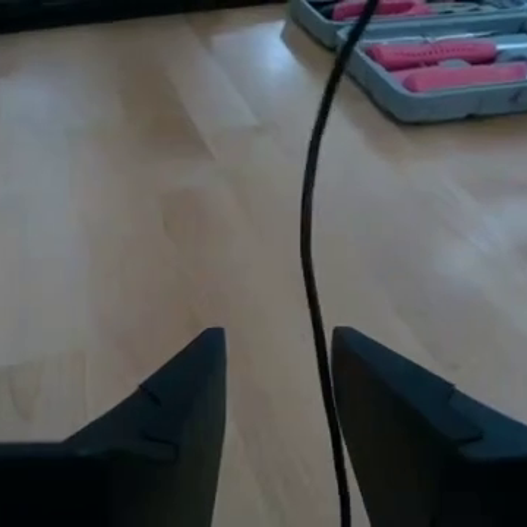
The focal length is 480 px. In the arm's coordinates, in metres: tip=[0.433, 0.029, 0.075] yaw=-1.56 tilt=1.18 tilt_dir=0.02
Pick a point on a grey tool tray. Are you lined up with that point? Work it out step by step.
Grey tool tray: at (491, 100)
Going straight down, the gripper lands at: (267, 484)
Error right in the picture ≈ 0.164 m
Error up in the picture ≈ 0.245 m
Picture right, in the arm's axes = (cos(yaw), sin(yaw)) = (cos(-1.56), sin(-1.56)) = (0.011, -1.000)
Picture up, in the arm's axes = (-sin(yaw), cos(yaw)) = (1.000, 0.011)
Move = error right * picture right + error up * picture up = 0.164 * (0.011, -1.000) + 0.245 * (1.000, 0.011) = (0.247, -0.161) m
Goal = tip + move = (0.433, 0.029) + (0.247, -0.161) = (0.680, -0.132) m
Distance to move = sqrt(0.247^2 + (-0.161)^2) = 0.295 m
Lined up (within 0.02 m)? 0.295 >= 0.02, so no
